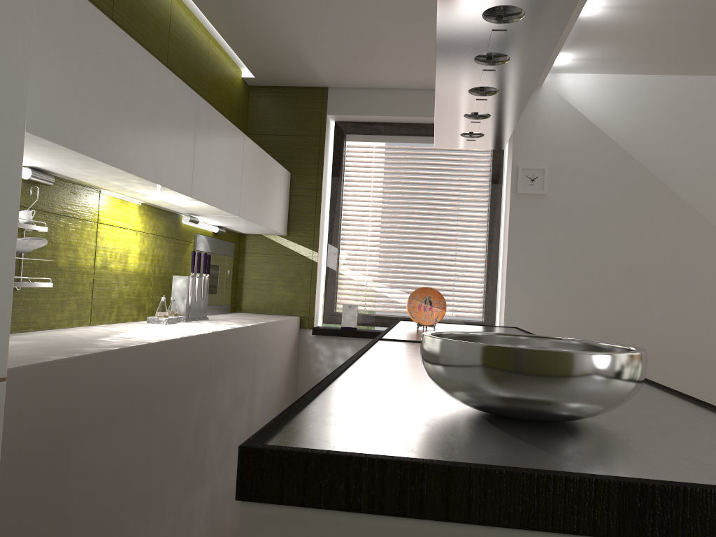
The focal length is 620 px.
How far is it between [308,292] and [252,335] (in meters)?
1.17

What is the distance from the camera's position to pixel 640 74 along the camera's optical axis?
3920mm

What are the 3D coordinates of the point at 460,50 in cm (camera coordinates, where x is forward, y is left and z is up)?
(176, -29, 62)

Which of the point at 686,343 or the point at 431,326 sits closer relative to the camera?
the point at 431,326

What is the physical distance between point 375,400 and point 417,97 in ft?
11.7

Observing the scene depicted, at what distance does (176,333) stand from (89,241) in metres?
0.50

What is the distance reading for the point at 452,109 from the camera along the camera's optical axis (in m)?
2.32

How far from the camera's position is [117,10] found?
2543mm

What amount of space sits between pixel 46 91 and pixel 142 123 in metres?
0.52

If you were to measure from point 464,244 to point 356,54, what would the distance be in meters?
1.48

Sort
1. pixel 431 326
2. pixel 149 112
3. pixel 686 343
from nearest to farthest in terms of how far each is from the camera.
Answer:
pixel 149 112 < pixel 431 326 < pixel 686 343

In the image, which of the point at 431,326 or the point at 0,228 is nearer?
the point at 0,228

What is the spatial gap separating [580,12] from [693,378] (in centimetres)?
232

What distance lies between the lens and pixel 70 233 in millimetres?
2301

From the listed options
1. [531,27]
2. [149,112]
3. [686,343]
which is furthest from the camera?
[686,343]

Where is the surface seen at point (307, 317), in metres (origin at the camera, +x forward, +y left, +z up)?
(4.23, 0.35, -0.33)

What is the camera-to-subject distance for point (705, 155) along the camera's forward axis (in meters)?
3.86

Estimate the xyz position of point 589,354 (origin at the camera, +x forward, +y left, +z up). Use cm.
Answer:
(75, -28, -10)

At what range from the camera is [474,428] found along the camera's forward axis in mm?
773

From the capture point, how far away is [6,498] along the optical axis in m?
1.32

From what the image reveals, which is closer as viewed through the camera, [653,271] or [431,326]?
[431,326]

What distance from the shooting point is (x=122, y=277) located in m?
2.70

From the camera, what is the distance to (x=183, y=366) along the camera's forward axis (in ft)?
7.36
